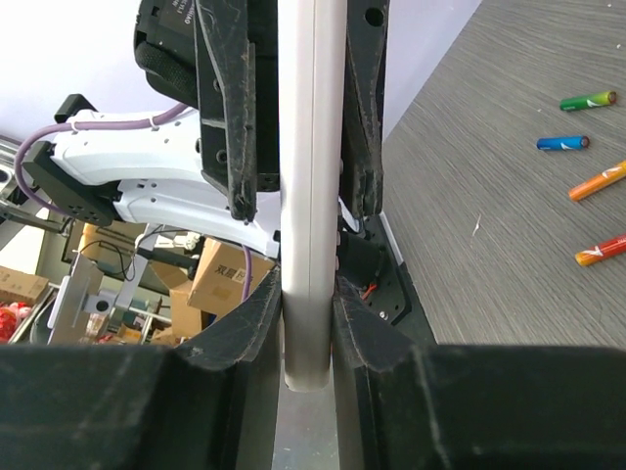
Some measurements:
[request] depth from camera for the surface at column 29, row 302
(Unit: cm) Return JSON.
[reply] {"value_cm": 246.4}
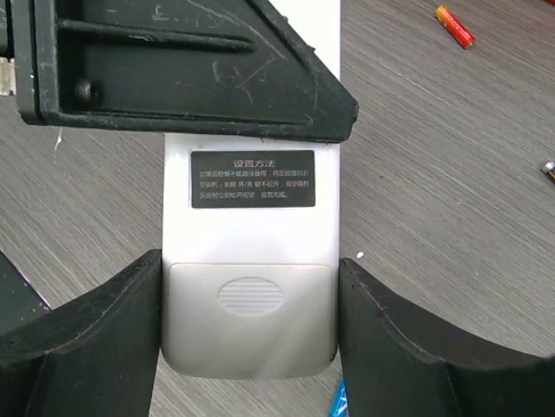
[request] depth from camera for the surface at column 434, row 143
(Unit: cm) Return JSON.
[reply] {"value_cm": 35.1}
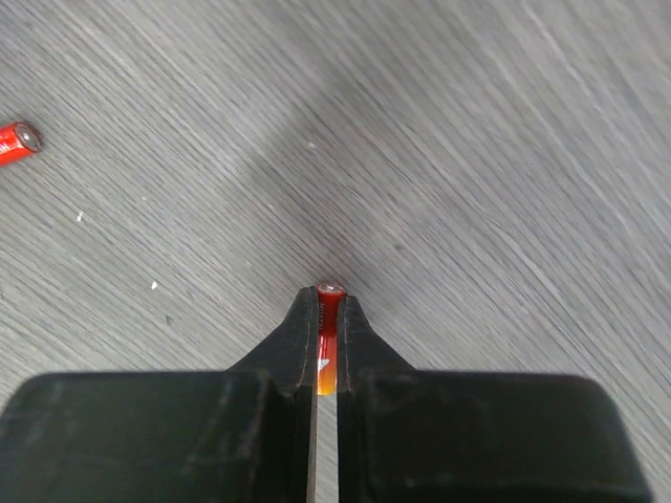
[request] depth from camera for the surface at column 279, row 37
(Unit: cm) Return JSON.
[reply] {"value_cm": 12.8}
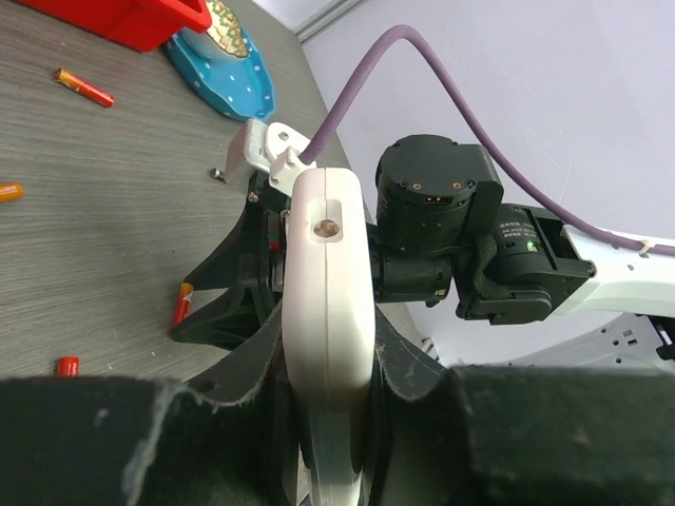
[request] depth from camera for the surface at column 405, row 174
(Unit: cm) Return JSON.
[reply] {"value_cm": 22.5}
